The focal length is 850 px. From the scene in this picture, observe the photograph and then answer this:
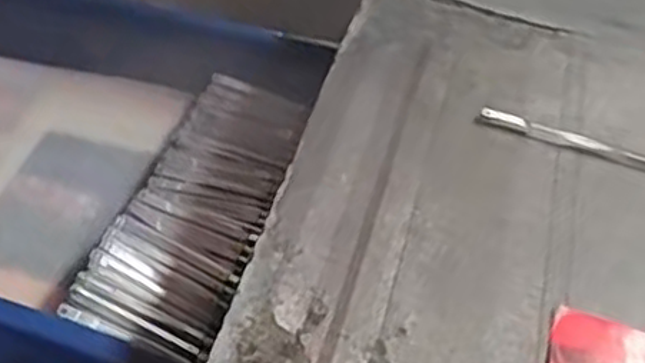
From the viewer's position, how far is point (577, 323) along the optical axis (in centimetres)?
30.9

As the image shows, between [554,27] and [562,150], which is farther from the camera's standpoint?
[554,27]

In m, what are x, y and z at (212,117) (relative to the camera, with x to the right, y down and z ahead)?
(-0.074, -0.043, 0.568)

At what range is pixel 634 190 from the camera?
36.5 cm

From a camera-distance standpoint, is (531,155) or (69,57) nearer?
(531,155)

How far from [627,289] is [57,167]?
365 millimetres

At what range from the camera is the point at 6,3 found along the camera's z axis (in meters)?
0.615

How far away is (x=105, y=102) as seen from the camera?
0.605 metres

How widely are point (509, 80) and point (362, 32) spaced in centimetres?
7.4

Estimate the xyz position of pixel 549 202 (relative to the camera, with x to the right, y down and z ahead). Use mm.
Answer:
(90, 8, 352)

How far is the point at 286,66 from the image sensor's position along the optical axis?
0.584m

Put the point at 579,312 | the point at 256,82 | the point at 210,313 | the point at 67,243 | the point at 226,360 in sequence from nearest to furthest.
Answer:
the point at 226,360 < the point at 579,312 < the point at 210,313 < the point at 67,243 < the point at 256,82

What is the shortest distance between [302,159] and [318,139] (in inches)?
0.52

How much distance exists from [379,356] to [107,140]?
344 millimetres

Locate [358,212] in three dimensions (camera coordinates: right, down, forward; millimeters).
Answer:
(13, 12, 332)

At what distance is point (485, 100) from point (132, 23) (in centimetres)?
29.7

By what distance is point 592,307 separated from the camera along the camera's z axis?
0.316 metres

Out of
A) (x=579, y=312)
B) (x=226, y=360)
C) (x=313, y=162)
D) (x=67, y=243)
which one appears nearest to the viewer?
(x=226, y=360)

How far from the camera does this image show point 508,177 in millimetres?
361

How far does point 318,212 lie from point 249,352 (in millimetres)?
70

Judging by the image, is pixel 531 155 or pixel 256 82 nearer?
pixel 531 155

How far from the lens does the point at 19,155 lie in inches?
21.87

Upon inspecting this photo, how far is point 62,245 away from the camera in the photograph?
1.690 feet
